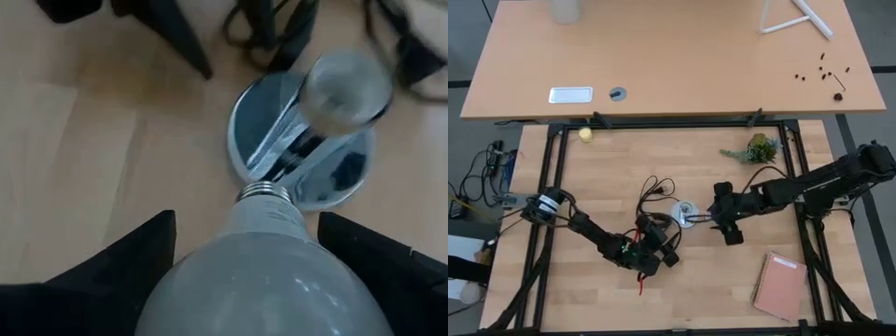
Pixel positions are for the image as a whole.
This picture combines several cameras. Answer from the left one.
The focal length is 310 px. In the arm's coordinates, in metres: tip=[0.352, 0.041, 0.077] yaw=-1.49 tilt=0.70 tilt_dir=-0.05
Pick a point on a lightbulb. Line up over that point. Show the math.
Lightbulb: pixel (264, 272)
Spot straight below the gripper: (221, 242)
Offset right in the picture: about -0.005 m (measured parallel to the ground, though from here the point appears right of the landing spot)
Offset up in the picture: about -0.018 m
Picture right, in the arm's axes = (cos(yaw), sin(yaw)) = (cos(-1.49), sin(-1.49)) = (0.081, -0.997)
Picture up, in the arm's axes = (-sin(yaw), cos(yaw)) = (0.997, 0.081)
Move = offset right * picture right + offset up * picture up = -0.005 * (0.081, -0.997) + (-0.018) * (0.997, 0.081) = (-0.018, 0.004) m
Goal = tip + move = (0.352, 0.041) + (-0.018, 0.004) = (0.334, 0.045) m
Distance to move = sqrt((-0.018)^2 + 0.004^2) = 0.018 m
Lined up to begin with (within 0.02 m)? 0.018 < 0.02, so yes
